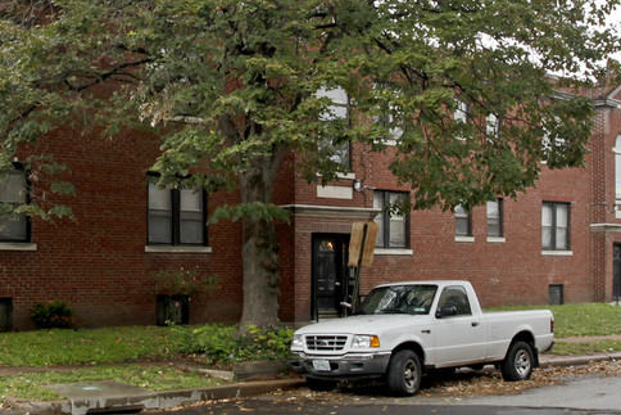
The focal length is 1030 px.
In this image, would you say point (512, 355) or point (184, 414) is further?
point (512, 355)

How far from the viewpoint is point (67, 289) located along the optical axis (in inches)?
866

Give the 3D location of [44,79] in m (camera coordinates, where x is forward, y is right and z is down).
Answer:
(17.51, -4.65, -2.23)

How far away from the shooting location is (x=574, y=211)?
37.3 meters

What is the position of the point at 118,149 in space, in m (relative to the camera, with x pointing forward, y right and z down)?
(22.98, -4.34, -1.30)

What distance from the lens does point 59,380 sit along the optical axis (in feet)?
50.4

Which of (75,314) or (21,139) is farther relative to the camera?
(75,314)

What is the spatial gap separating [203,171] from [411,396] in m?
5.74

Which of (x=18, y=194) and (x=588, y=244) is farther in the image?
(x=588, y=244)

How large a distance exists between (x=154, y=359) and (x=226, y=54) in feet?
20.0

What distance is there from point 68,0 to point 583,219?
25532 millimetres

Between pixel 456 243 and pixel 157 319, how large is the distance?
469 inches

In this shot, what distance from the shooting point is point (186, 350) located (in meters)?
18.4

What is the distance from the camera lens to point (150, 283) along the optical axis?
23.7 metres

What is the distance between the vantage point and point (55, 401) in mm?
13633

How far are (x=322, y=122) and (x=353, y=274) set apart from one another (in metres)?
14.4

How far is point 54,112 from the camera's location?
17.6m

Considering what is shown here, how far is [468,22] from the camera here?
15625mm

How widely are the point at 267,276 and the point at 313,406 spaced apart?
170 inches

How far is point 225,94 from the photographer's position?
15.7 m

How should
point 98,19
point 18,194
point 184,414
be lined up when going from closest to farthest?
1. point 184,414
2. point 98,19
3. point 18,194

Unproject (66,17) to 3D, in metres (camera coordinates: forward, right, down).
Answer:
(16.25, -3.97, -3.08)

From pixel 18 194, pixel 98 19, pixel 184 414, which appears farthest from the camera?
pixel 18 194
